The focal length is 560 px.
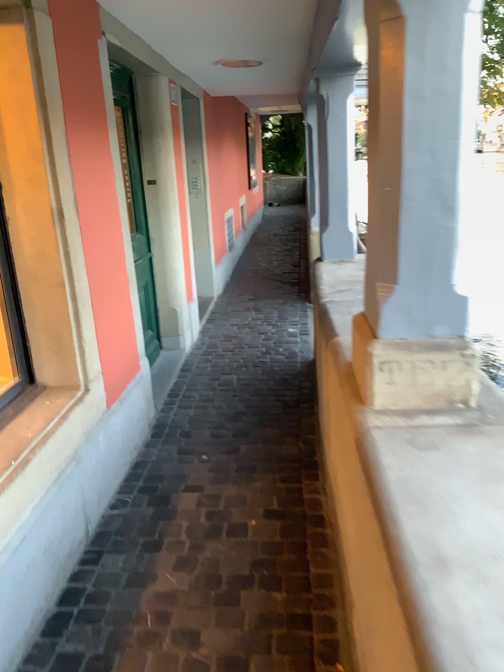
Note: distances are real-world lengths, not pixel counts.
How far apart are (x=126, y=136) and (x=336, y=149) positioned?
4.59 feet

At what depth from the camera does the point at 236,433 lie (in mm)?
2973

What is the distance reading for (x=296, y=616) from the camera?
5.72 ft

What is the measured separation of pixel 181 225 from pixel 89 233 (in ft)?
6.99

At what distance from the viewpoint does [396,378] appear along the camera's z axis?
58.0 inches

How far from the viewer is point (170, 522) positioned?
7.34 feet

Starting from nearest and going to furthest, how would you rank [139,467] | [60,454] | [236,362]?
1. [60,454]
2. [139,467]
3. [236,362]

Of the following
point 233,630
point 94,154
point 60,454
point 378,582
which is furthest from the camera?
point 94,154

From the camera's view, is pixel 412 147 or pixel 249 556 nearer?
pixel 412 147

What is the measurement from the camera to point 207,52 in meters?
3.62

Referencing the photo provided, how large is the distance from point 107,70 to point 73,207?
96 centimetres

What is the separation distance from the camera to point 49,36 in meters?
1.96

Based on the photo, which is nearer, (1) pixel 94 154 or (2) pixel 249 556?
(2) pixel 249 556

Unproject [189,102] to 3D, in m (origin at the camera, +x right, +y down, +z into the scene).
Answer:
(-0.53, -1.92, 4.75)

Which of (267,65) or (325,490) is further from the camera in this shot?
(267,65)

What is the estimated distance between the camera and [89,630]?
173 centimetres

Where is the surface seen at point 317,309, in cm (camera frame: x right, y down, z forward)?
(31, -9, 257)

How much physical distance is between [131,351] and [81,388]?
663mm

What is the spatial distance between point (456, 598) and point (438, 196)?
3.00 ft

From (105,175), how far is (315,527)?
175cm

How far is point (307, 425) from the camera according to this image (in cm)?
303

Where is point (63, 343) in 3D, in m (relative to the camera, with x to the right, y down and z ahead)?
(-0.74, 0.06, 2.20)

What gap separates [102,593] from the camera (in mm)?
1876
